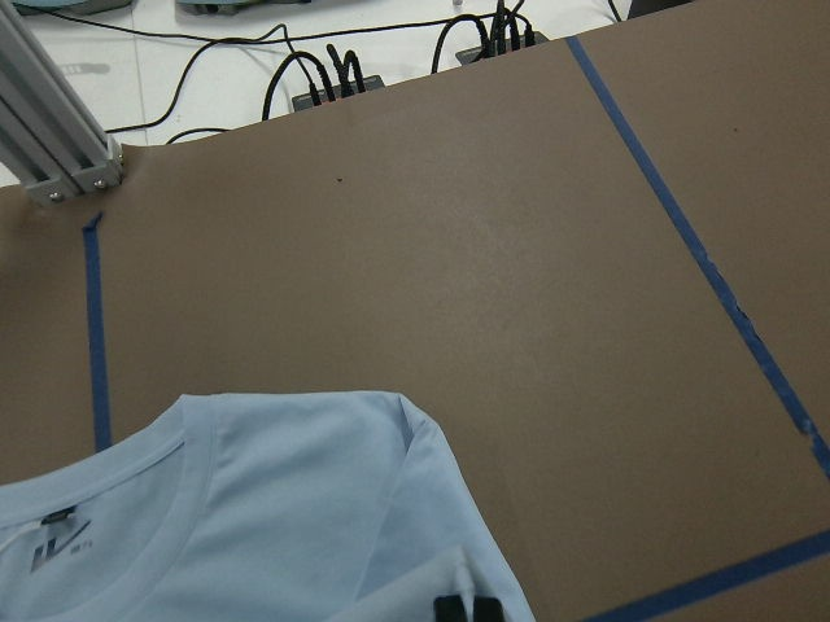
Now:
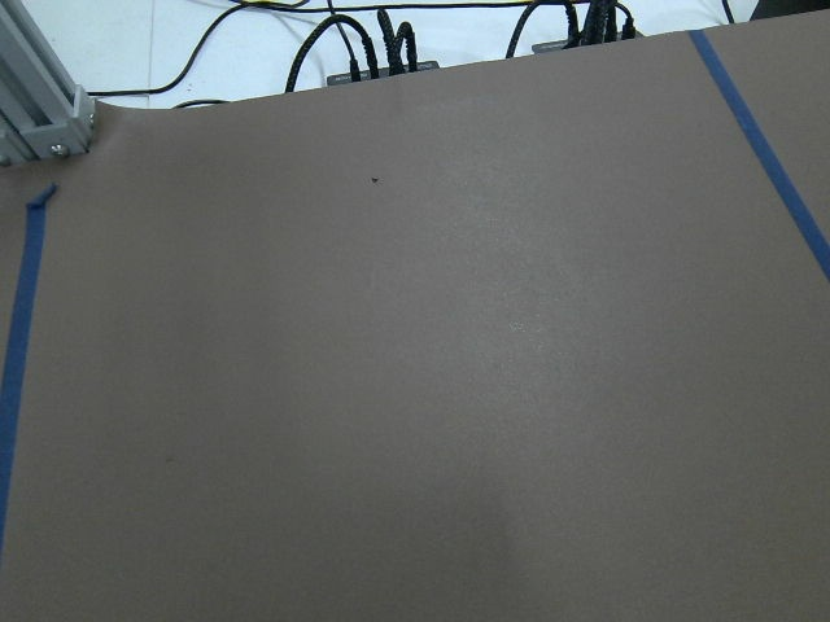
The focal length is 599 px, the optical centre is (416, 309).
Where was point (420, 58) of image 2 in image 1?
[365, 74]
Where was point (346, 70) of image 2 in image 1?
[307, 91]
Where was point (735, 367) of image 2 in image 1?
[604, 283]
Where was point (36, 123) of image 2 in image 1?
[82, 166]
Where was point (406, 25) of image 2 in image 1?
[350, 53]
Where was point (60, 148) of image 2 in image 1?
[100, 183]
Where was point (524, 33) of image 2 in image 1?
[446, 44]
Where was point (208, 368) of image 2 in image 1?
[237, 328]
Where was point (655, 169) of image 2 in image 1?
[544, 149]
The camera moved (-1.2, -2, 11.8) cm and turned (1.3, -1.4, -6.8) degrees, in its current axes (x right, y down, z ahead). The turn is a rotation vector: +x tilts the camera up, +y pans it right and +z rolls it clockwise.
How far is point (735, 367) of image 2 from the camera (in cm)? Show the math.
Same point in image 1: (604, 283)
Lens distortion: small
Corrected for the turn = (604, 283) rotated by (-1.3, 1.4, 6.8) degrees = (621, 320)
Disparity in x = 621 − 735 = -114 px
Pixels from centre = 621 − 416 = 205 px
Depth = (focal length × move right − pixels from centre × move ahead) ÷ disparity = (599 × (-1.2) − 205 × 11.8) ÷ (-114) = (-718.8 − 2419) ÷ (-114) = -3137.8 ÷ (-114) = 27.5 cm
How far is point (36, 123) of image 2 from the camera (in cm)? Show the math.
Same point in image 1: (82, 166)
Lens distortion: small
Corrected for the turn = (82, 166) rotated by (-1.3, 1.4, 6.8) degrees = (121, 145)
Disparity in x = 121 − 36 = 85 px
Pixels from centre = 121 − 416 = -295 px
Depth = (focal length × move right − pixels from centre × move ahead) ÷ disparity = (599 × (-1.2) − (-295) × 11.8) ÷ 85 = (-718.8 − (-3481)) ÷ 85 = 2762.2 ÷ 85 = 32.5 cm
